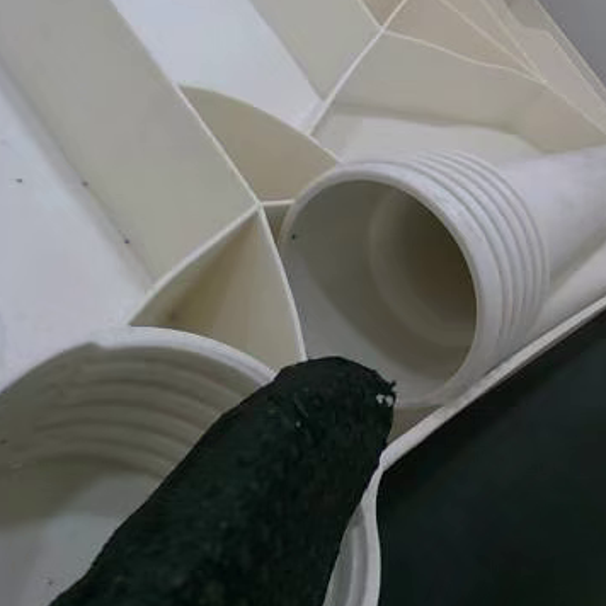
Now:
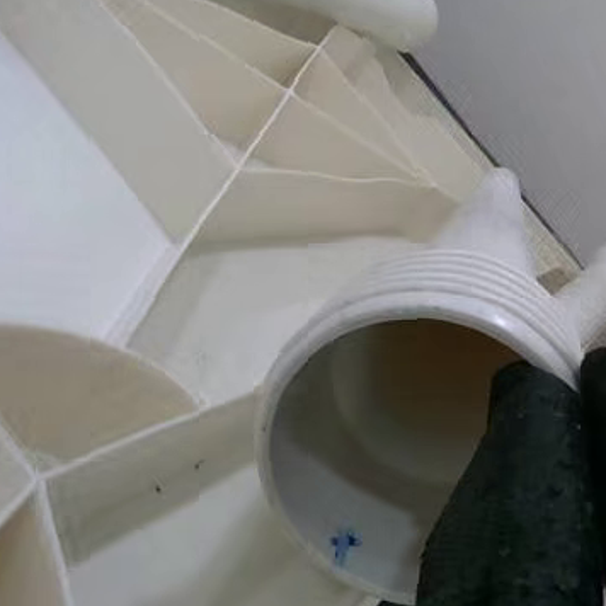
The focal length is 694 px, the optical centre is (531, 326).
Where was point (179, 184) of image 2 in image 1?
[332, 39]
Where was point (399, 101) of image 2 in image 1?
[511, 10]
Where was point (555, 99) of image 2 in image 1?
out of view
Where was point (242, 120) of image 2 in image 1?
out of view
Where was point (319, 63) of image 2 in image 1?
out of view
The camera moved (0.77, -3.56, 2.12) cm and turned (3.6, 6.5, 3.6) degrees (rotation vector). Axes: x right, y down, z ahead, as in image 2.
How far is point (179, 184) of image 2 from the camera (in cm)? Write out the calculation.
Same point in image 1: (332, 39)
Lens distortion: small
Without the rotation = (332, 39) rotated by (-3.6, -6.5, -3.6) degrees = (233, 94)
Shift in y = 94 - 184 = -90 px
Pixels from centre = 94 - 326 = -232 px
Depth = (focal length * move down - pixels from centre * move ahead) / shift = (694 * (-3.56) - (-232) * 2.12) / (-90) = (-2470.64 - (-491.84)) / (-90) = -1978.8 / (-90) = 22.0 cm
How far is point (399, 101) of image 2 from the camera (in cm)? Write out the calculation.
Same point in image 1: (511, 10)
Lens distortion: small
Without the rotation = (511, 10) rotated by (-3.6, -6.5, -3.6) degrees = (415, 62)
Shift in y = 62 - 101 = -39 px
Pixels from centre = 62 - 326 = -264 px
Depth = (focal length * move down - pixels from centre * move ahead) / shift = (694 * (-3.56) - (-264) * 2.12) / (-39) = (-2470.64 - (-559.68)) / (-39) = -1910.96 / (-39) = 49.0 cm
